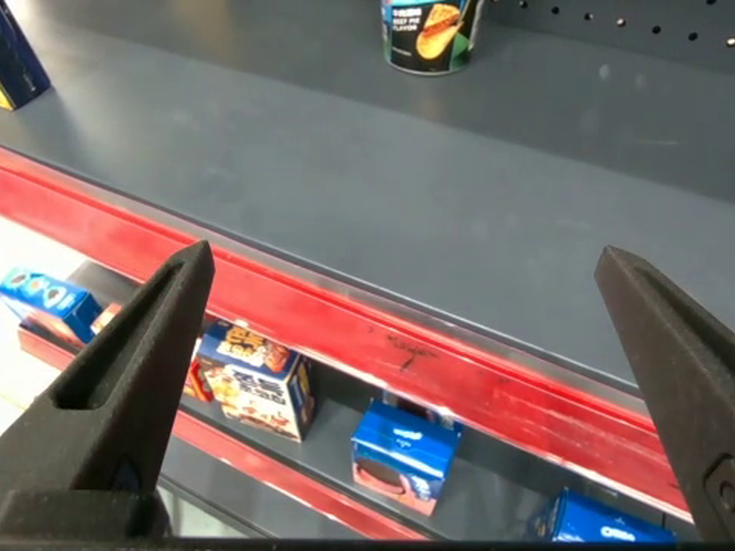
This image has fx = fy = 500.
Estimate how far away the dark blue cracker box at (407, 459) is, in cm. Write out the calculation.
Physical size ~ 8.8 cm
Endpoints: (355, 437), (446, 475)
Size in the image = sqrt((446 - 355)**2 + (475 - 437)**2) = 99 px
Depth = focal length * physical size / size in the image = 500 * 8.8 / 99 = 44.4 cm
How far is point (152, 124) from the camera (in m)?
0.345
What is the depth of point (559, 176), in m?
0.326
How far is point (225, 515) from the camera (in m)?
0.806
